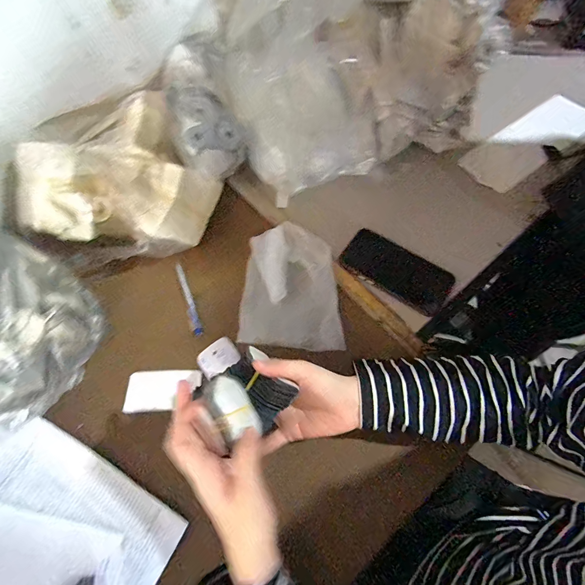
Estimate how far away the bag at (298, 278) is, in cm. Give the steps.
Edges: (289, 221), (289, 348)
Physical size across the view ≈ 19.1 cm
Size in pixels = 348 - 221 = 127 px
Focal length ≈ 320 px
Depth = focal length × physical size / size in pixels = 320 × 19.1 / 127 = 48.1 cm
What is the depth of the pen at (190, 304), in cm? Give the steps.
Edges: (177, 263), (199, 336)
Physical size across the view ≈ 12.0 cm
Size in pixels = √((199 - 177)² + (336 - 263)²) = 76 px
Depth = focal length × physical size / size in pixels = 320 × 12.0 / 76 = 50.5 cm
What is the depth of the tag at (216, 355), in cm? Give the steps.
Edges: (200, 370), (235, 344)
Physical size across the view ≈ 6.1 cm
Size in pixels = √((235 - 200)² + (370 - 344)²) = 44 px
Depth = focal length × physical size / size in pixels = 320 × 6.1 / 44 = 44.4 cm
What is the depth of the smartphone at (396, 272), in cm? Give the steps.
Edges: (348, 243), (446, 300)
Physical size across the view ≈ 17.2 cm
Size in pixels = √((446 - 348)² + (300 - 243)²) = 113 px
Depth = focal length × physical size / size in pixels = 320 × 17.2 / 113 = 48.7 cm
